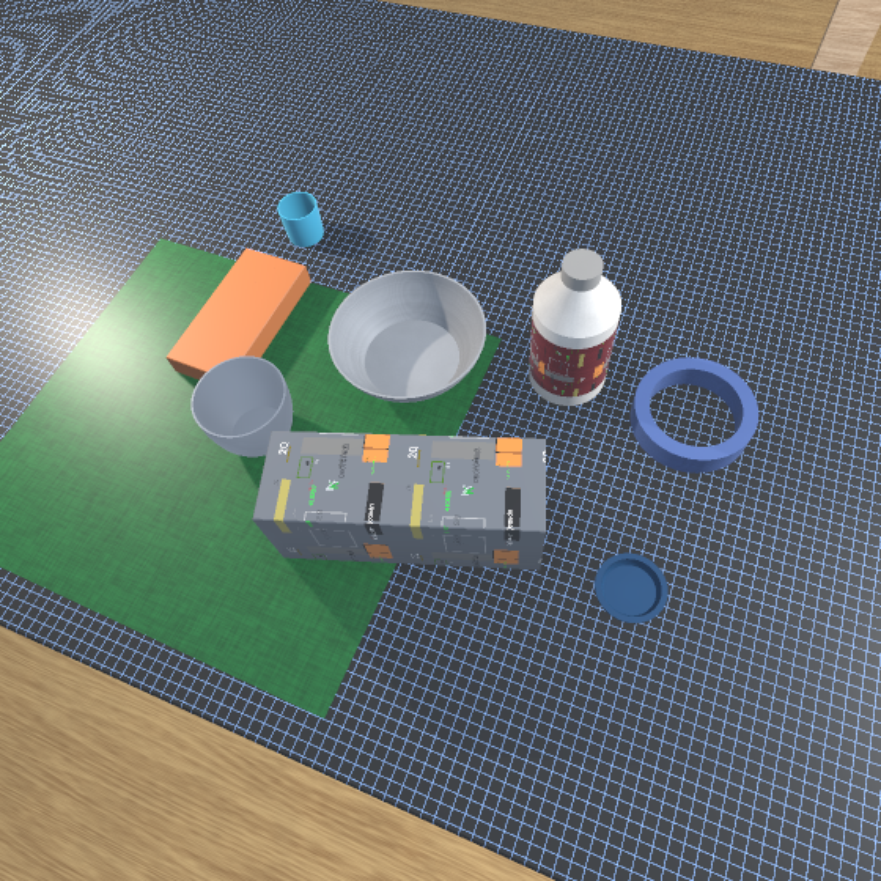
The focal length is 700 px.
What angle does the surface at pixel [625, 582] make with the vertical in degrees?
90
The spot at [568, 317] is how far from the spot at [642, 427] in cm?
11.9
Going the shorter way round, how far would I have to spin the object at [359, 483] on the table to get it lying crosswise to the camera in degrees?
4
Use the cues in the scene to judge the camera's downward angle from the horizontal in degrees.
61
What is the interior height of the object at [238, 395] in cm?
5.9
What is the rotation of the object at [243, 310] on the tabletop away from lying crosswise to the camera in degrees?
66
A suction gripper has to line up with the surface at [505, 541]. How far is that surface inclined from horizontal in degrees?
90
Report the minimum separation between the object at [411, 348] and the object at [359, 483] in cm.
5.4
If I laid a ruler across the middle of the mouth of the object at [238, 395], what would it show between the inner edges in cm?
7.6
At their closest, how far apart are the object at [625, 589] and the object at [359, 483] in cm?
4.2
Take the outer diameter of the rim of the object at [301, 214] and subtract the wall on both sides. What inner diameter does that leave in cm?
3.8
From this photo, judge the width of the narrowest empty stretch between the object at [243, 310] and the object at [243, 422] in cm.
1.4
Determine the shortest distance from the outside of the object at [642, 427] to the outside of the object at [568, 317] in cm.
3.0
